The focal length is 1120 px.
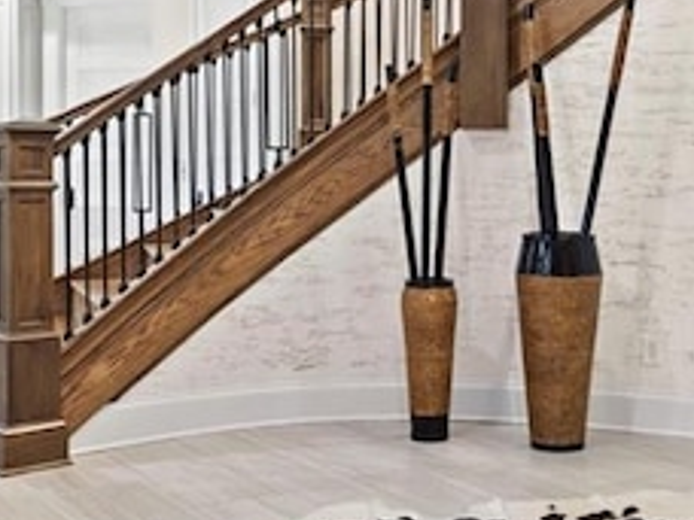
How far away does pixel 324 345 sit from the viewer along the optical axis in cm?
472

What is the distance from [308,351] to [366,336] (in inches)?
9.9

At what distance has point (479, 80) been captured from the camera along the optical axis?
15.0ft

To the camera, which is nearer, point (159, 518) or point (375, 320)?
point (159, 518)

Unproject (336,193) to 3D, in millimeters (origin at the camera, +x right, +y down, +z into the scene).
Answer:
(-36, -279, 4618)

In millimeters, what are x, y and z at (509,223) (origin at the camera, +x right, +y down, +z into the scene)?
(678, -153, 4592)

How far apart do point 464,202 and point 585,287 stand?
77 centimetres

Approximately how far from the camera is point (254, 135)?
6.42 metres

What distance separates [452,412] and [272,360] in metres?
0.78

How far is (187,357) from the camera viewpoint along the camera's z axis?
14.8 feet

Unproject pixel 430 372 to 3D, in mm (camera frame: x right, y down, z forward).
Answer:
(329, 428, 4328)

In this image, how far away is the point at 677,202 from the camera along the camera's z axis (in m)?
4.31

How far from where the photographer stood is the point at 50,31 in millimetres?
8966

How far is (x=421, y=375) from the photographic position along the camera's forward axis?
4340 mm

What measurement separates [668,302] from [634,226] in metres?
0.33

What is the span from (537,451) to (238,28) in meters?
2.07

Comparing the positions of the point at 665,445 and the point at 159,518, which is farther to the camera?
the point at 665,445

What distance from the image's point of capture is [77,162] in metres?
8.26

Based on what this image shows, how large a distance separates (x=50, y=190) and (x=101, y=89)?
501cm

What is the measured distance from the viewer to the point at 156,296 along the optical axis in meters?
4.43

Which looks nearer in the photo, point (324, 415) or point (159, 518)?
point (159, 518)
